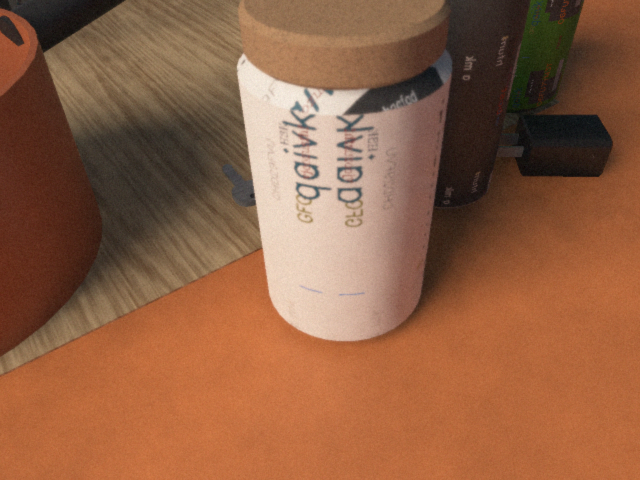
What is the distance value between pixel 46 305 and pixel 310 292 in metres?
0.119

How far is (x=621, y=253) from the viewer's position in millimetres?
259

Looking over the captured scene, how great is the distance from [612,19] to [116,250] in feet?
1.439

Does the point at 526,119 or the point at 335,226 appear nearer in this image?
the point at 335,226

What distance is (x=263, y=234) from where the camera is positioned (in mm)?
207

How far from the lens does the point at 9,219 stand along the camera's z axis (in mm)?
205

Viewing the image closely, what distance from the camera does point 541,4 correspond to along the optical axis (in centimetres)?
30.0

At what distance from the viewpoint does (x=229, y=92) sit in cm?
38.6

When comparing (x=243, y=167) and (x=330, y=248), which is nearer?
(x=330, y=248)

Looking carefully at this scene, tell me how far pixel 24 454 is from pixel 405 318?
0.151 metres

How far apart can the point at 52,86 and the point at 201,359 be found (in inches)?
5.22

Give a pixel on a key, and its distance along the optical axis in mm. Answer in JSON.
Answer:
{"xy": [240, 187], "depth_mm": 299}

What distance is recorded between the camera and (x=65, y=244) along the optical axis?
238mm

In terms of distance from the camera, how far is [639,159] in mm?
313

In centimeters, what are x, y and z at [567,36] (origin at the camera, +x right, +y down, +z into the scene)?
(14.5, -11.9, 32.0)

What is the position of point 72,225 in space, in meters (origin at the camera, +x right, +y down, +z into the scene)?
(-0.110, -0.006, 0.243)

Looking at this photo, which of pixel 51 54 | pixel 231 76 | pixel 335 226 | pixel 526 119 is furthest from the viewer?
pixel 51 54

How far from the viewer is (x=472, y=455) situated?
0.190 metres
